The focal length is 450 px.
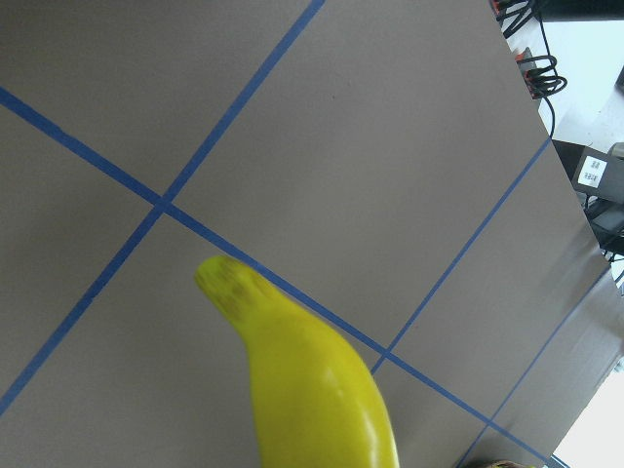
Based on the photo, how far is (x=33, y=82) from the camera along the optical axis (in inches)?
12.85

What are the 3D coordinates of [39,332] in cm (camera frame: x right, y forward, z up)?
(-23.5, 39.0, -8.4)

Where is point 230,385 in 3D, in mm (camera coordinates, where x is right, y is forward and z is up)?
(-94, 520, -172)

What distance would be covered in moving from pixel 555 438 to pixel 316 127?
42.09 inches

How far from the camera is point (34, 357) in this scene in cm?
39.4

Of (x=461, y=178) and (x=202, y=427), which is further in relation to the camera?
(x=461, y=178)

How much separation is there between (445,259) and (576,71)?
1.534ft

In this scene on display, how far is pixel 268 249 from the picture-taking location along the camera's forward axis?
48.2 centimetres

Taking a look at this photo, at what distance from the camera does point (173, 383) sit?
1.569ft

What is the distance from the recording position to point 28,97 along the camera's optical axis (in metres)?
0.329

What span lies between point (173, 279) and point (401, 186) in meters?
0.286

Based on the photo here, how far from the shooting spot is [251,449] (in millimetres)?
573

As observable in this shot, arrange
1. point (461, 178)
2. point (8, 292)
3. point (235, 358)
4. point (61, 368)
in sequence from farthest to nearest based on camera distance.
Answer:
point (461, 178) → point (235, 358) → point (61, 368) → point (8, 292)

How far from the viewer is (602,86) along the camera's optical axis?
86.8 centimetres

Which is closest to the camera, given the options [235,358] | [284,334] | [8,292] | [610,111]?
[284,334]

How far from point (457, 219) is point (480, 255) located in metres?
0.093

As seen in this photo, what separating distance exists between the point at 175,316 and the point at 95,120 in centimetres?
20.0

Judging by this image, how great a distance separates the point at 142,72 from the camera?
0.361 meters

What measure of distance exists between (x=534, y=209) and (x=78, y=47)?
0.654 meters

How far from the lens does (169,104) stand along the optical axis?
38.0cm

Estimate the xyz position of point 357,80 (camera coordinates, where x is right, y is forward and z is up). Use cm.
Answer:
(4.7, 46.5, 16.0)

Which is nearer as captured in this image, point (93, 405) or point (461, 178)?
point (93, 405)

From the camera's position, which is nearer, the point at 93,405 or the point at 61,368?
the point at 61,368
